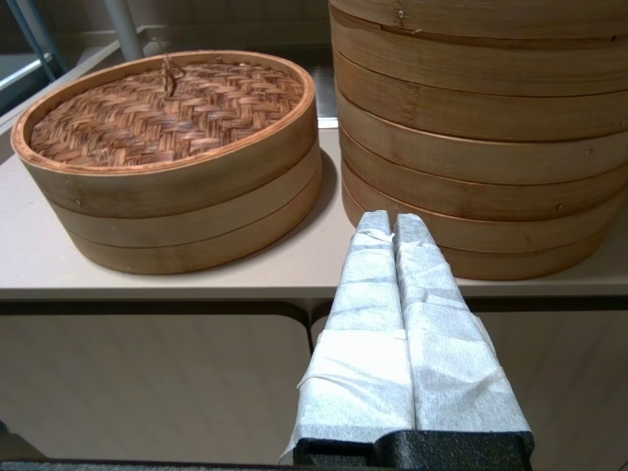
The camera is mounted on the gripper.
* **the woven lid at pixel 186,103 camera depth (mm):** 398
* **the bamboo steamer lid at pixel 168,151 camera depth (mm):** 342
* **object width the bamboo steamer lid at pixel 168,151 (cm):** 22.9
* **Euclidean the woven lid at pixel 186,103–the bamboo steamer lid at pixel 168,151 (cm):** 8.1
